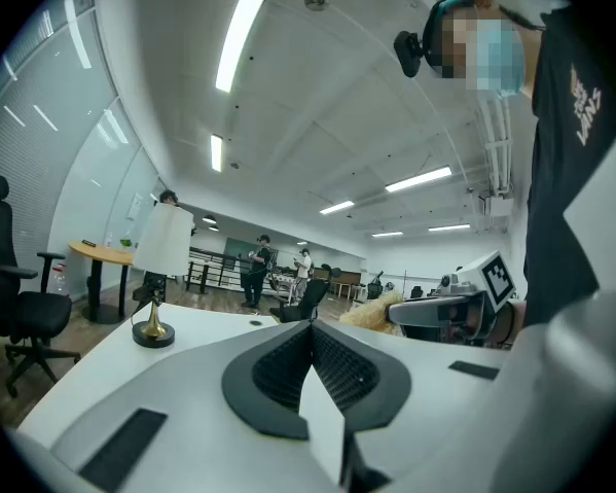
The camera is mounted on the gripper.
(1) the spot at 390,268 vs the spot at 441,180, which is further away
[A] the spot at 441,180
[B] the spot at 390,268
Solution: B
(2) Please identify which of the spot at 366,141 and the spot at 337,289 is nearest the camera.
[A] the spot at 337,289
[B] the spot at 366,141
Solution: B
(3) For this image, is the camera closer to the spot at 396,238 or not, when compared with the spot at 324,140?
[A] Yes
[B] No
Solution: B
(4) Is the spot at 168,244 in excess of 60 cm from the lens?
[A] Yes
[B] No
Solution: B
